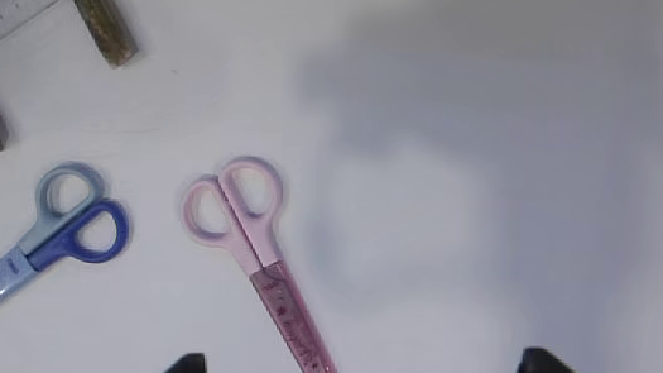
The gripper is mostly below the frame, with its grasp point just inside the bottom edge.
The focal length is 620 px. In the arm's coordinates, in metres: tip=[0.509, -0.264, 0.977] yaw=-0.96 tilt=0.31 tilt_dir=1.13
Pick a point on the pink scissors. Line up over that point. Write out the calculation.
Pink scissors: at (263, 268)
Spot straight below the gripper: (410, 230)
Error right in the image ≈ -0.073 m
Error up in the image ≈ -0.020 m
Image right, in the arm's axes = (cos(yaw), sin(yaw)) = (cos(-0.96), sin(-0.96)) = (0.574, -0.819)
Image up, in the arm's axes = (-sin(yaw), cos(yaw)) = (0.819, 0.574)
Move = error right × image right + error up × image up = -0.073 × (0.574, -0.819) + (-0.020) × (0.819, 0.574) = (-0.058, 0.048) m
Goal = tip + move = (0.509, -0.264) + (-0.058, 0.048) = (0.451, -0.216) m
Length of the move = √((-0.058)² + 0.048²) = 0.075 m
Lined up already (within 0.02 m)? 0.075 ≥ 0.02, so no
